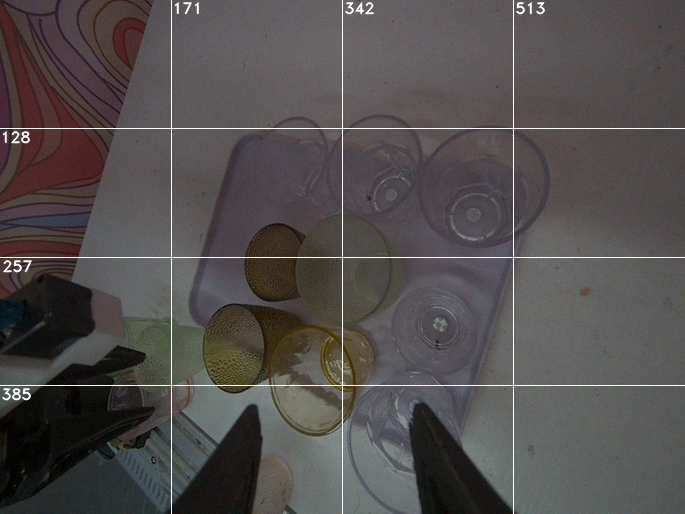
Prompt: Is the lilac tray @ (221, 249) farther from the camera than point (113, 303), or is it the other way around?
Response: the lilac tray @ (221, 249)

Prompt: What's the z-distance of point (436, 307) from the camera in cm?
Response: ~29 cm

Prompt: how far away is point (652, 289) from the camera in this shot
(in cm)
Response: ~24 cm

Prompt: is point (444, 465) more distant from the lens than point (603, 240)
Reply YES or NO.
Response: NO

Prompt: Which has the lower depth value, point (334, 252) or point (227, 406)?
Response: point (334, 252)

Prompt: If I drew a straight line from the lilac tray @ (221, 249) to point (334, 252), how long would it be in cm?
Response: ~26 cm

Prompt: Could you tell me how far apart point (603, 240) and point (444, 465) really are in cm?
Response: ~28 cm

